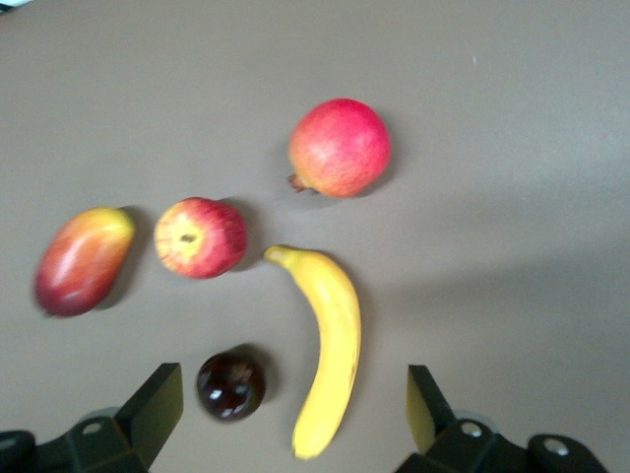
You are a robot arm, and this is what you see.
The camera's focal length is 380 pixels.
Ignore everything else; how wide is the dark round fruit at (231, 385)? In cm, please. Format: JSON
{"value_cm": 5.5}

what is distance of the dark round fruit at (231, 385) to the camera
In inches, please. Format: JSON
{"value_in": 12.5}

